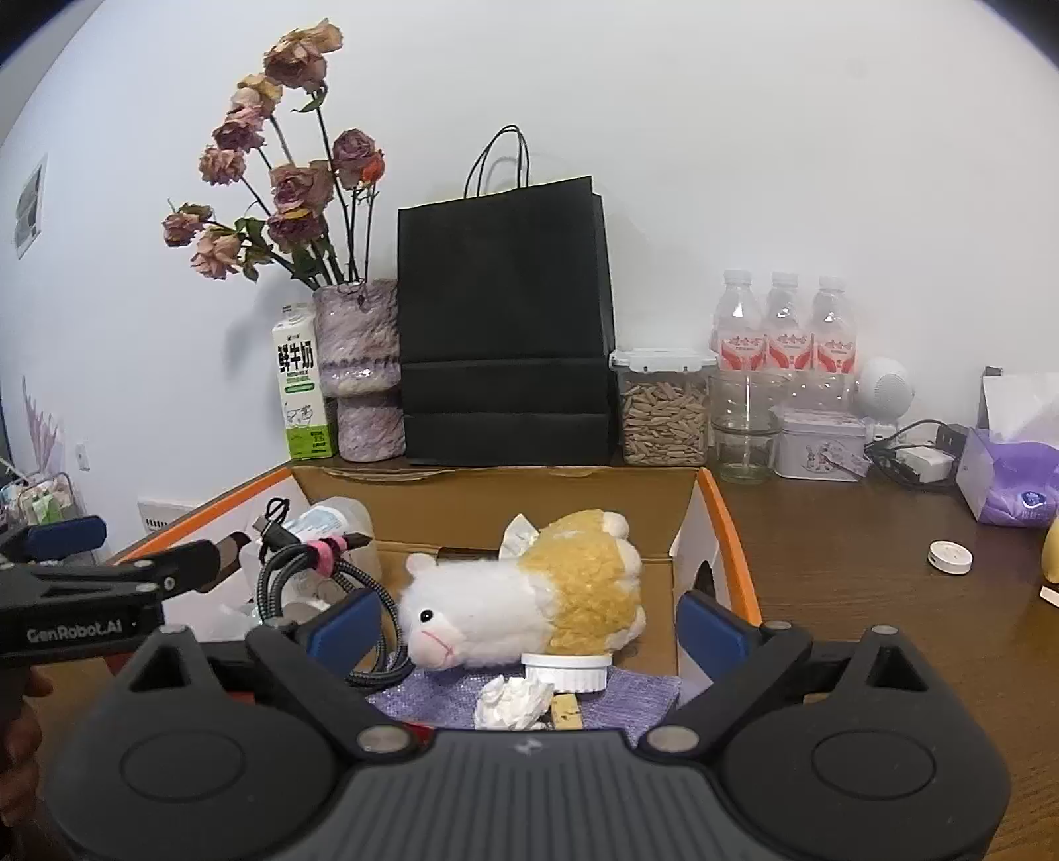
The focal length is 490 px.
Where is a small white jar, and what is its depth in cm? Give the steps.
Position in the image: (566, 673)
Edge pixels: (524, 673), (608, 674)
Size in pixels = √((608 − 524)² + (674 − 673)²) = 84 px
Physical size ≈ 3.7 cm
Depth = focal length × physical size ÷ size in pixels = 490 × 3.7 ÷ 84 = 21.6 cm
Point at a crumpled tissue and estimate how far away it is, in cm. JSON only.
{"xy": [513, 703], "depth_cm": 18.4}
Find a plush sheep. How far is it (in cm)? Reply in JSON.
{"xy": [530, 597], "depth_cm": 21.2}
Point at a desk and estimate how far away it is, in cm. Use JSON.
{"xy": [861, 530], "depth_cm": 35.1}
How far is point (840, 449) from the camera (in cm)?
45.4
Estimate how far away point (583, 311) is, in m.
0.505
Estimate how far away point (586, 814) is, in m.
0.043
